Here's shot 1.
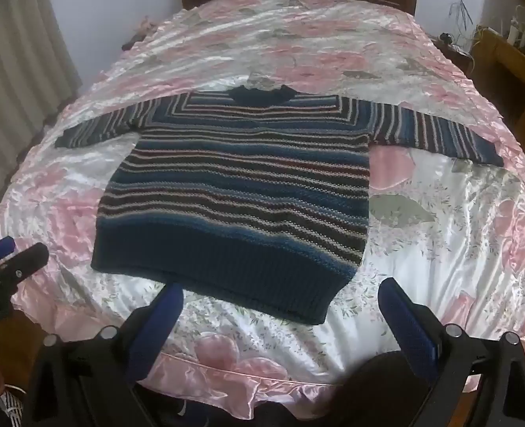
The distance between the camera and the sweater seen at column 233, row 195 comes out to forty-one centimetres.
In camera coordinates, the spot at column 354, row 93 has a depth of fifty-eight centimetres.
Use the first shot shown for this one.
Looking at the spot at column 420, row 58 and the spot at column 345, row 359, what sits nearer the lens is the spot at column 345, row 359.
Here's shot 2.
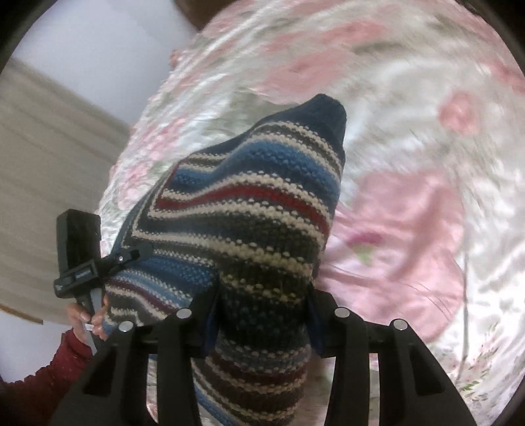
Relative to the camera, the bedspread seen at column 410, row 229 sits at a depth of fourteen centimetres.
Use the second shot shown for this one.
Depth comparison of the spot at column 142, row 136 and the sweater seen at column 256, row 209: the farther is the spot at column 142, row 136.
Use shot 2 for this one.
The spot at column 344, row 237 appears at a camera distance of eighteen centimetres.
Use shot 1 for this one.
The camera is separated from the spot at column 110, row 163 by forty-nine centimetres.
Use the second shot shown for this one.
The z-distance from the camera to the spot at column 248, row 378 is nine centimetres.
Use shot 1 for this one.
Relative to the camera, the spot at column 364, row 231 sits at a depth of thirty-four centimetres.
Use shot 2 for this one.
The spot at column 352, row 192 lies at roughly nineteen centimetres from the camera.
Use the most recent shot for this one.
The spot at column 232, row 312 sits nine centimetres from the camera.
